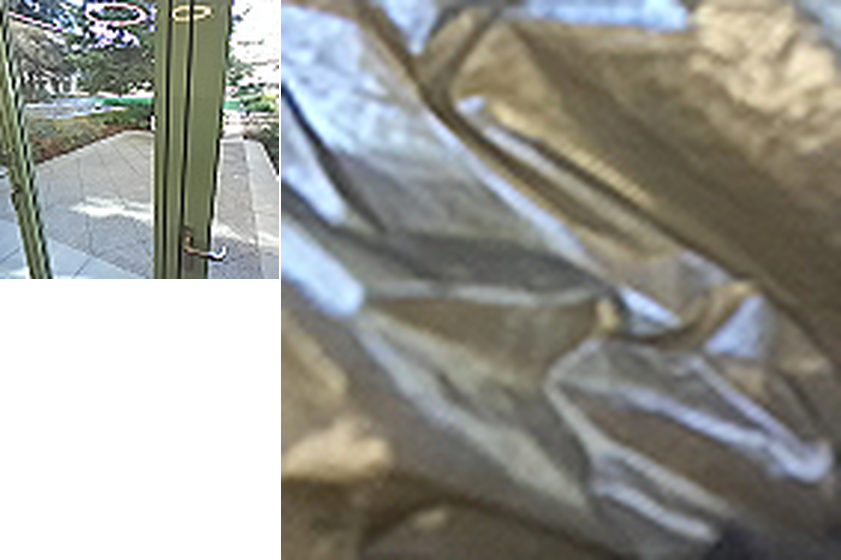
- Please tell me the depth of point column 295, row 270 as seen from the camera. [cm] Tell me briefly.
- It's 12.1 cm away.
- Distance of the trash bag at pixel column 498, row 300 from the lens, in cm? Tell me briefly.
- That's 12.7 cm.
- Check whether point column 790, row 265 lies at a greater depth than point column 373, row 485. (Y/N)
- Y
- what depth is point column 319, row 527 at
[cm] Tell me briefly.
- 10.5 cm, roughly.
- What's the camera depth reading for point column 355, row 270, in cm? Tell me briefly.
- 11.7 cm from the camera.
